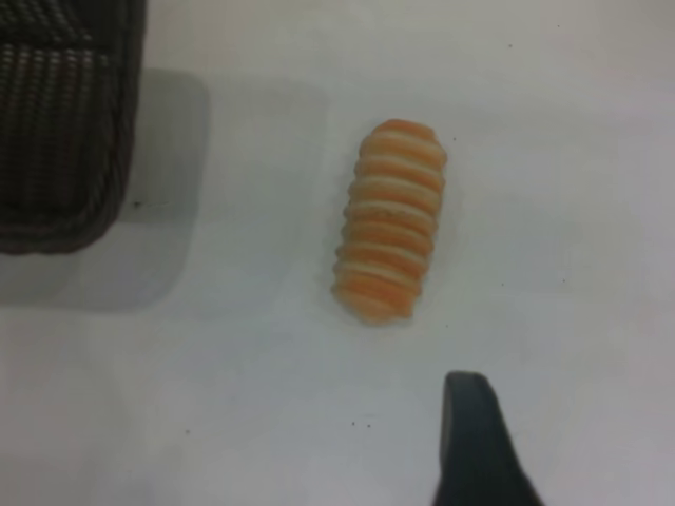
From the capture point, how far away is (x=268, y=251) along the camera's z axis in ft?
1.516

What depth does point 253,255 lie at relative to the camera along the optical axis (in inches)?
18.18

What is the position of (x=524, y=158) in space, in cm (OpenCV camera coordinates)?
(14.3, -7.4, 47.8)

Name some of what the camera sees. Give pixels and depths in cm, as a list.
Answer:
- bread (389, 234): 41.2 cm
- basket (63, 116): 48.4 cm

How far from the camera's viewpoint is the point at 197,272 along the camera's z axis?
18.09 inches

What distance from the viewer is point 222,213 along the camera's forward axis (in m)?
0.477

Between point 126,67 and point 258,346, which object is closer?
point 126,67

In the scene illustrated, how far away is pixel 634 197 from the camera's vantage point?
46.0 centimetres

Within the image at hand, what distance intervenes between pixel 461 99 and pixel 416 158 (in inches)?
3.81

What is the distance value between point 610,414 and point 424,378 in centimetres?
11.6

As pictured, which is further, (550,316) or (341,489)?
(550,316)

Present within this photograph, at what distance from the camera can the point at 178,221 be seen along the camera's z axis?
47.6 centimetres

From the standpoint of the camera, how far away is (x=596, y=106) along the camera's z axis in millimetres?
492

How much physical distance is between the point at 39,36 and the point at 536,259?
0.402 metres

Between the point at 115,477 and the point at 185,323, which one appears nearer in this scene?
the point at 115,477

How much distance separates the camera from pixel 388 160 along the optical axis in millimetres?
433

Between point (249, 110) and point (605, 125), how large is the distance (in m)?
0.272

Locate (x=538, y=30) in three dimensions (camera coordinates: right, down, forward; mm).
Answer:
(167, -185, 523)
